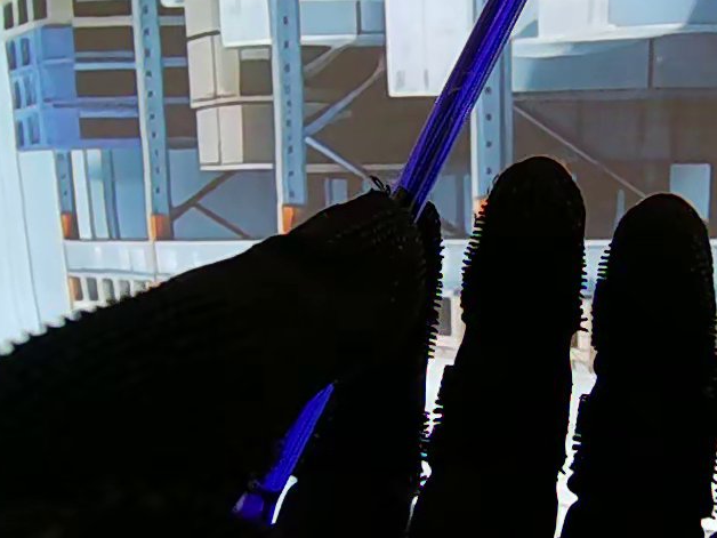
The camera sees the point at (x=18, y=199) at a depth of 52.5 centimetres.
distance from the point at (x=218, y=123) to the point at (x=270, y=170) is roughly 5.0 centimetres
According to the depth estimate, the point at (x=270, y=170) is 47.9 centimetres from the camera.
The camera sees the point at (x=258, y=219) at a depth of 48.4 centimetres.
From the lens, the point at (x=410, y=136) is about 45.6 centimetres away.
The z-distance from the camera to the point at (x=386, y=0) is 45.0 centimetres.
